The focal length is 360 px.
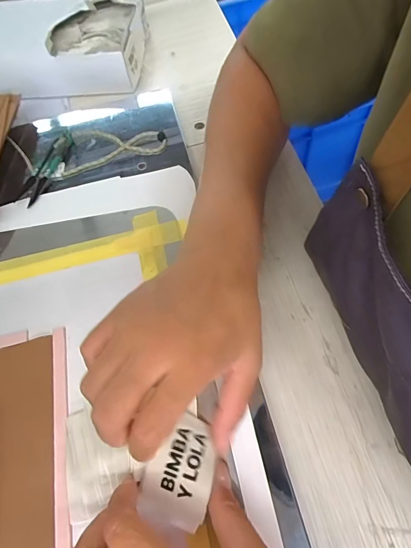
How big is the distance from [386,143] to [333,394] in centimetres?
17.9

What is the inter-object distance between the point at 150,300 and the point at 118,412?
6.7cm

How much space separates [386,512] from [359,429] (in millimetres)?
50

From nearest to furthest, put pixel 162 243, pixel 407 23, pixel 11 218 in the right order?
pixel 407 23
pixel 162 243
pixel 11 218

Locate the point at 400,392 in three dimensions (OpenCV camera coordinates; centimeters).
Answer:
(10.1, 6.1, 18.6)

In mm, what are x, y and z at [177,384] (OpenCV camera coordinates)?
(-15, 61, 199)

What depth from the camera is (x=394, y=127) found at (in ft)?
0.618

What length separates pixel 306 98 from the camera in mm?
280

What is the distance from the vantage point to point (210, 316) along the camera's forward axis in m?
0.217

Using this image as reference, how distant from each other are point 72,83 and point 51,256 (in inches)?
9.88

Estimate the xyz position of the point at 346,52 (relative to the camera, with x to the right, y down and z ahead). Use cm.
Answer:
(9.5, -14.9, 24.3)

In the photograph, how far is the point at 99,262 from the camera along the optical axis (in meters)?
0.327

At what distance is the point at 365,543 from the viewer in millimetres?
228

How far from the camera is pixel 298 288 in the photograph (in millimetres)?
315

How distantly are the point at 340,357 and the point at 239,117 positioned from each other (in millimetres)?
209

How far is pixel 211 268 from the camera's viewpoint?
0.232m

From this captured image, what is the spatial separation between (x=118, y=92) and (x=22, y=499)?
1.476 ft

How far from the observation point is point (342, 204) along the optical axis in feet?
0.701

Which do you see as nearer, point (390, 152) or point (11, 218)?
point (390, 152)

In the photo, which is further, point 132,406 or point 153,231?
point 153,231

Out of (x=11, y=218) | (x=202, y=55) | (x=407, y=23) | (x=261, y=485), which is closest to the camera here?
(x=407, y=23)

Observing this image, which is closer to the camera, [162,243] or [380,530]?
[380,530]

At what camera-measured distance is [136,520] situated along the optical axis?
0.178 m
